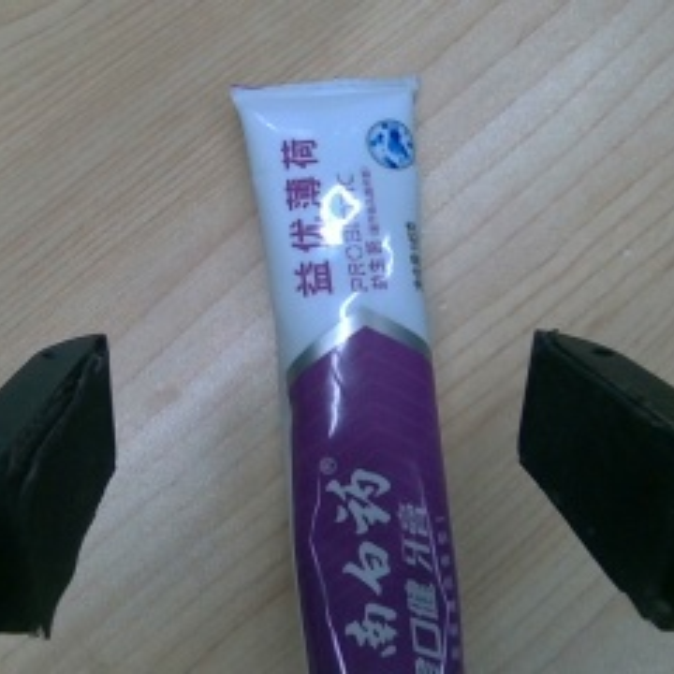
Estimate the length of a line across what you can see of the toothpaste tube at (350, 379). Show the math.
Real size ≈ 3.1 cm
Edge pixels: (286, 385), (431, 372)
Size in pixels = √((431 − 286)² + (385 − 372)²) = 146 px
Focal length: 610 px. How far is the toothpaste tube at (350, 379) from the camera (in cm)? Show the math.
Depth = focal length × real size ÷ size in pixels = 610 × 3.1 ÷ 146 = 13.0 cm
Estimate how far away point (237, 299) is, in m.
0.154
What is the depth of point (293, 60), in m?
0.160
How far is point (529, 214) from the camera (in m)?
0.147
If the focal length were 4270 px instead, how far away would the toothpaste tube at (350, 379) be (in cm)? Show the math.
Depth = focal length × real size ÷ size in pixels = 4270 × 3.1 ÷ 146 = 90.7 cm
